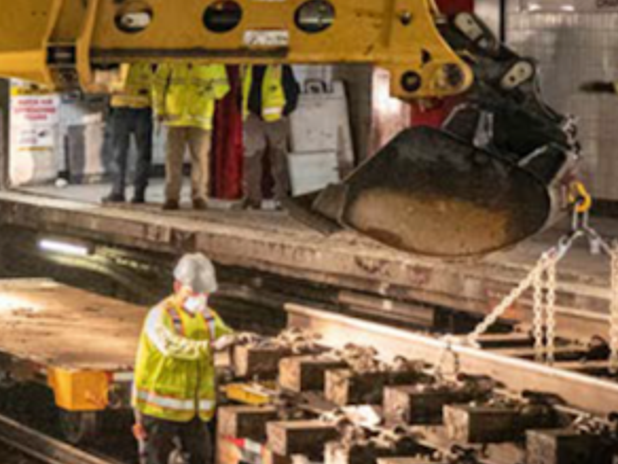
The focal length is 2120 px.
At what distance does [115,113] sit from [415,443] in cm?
1103

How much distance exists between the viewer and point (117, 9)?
33.4 ft

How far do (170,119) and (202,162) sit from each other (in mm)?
612

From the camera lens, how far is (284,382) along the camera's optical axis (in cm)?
1146

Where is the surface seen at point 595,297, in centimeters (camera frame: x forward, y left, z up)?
(1367, -183, -42)

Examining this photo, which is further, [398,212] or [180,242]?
[180,242]

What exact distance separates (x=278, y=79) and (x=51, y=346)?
18.5ft

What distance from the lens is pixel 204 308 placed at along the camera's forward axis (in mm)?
11395

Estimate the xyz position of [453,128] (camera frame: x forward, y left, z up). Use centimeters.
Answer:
(948, -64, 46)

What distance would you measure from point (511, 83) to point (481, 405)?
1.62 m

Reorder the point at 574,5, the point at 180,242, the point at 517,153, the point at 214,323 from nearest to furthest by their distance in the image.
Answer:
the point at 517,153, the point at 214,323, the point at 180,242, the point at 574,5

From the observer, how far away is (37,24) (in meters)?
10.4

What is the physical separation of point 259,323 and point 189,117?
2.34 metres

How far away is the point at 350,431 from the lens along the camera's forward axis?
10411 mm

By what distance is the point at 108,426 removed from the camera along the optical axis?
15.9 metres

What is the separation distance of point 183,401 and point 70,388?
2.17m

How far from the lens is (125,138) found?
833 inches

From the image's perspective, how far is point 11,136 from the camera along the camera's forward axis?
76.9ft

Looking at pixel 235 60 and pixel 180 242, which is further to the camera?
pixel 180 242

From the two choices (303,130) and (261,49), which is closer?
(261,49)

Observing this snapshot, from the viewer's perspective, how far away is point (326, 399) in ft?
36.7

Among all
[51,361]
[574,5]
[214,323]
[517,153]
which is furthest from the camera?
[574,5]

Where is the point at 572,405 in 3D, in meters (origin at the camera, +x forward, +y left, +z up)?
(9.98, -1.23, -0.81)
